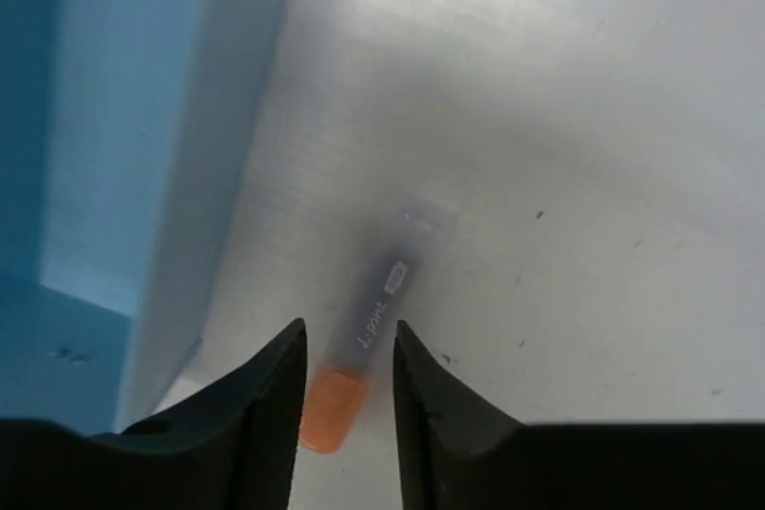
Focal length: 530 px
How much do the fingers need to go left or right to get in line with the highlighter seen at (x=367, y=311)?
Right by 0.5 centimetres
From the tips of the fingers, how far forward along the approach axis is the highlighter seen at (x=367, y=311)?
4.0 centimetres
